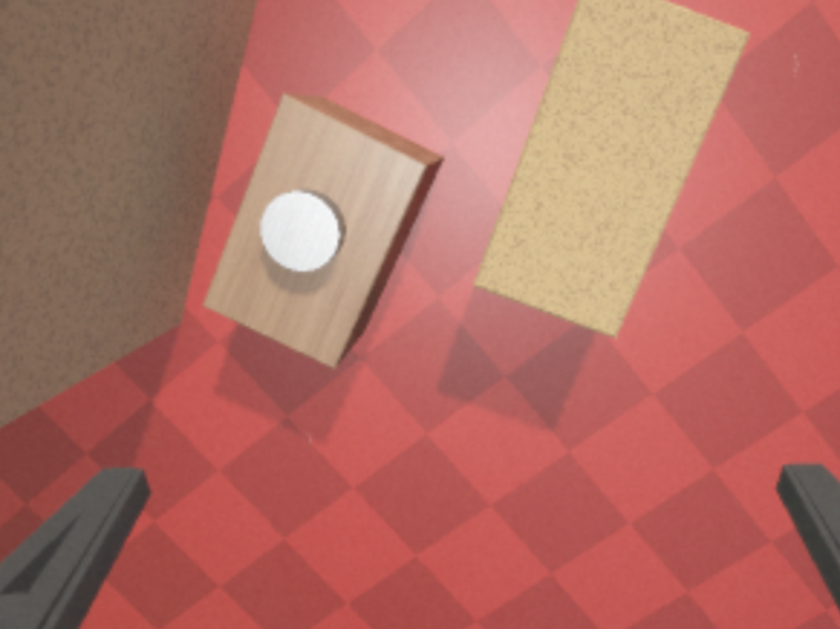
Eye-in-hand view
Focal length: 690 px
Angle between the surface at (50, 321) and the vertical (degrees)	0
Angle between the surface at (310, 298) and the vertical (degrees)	90
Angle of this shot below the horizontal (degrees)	71
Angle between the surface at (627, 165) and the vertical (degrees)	90
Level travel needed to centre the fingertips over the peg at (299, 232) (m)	0.054
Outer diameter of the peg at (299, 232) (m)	0.020
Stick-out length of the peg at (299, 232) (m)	0.007
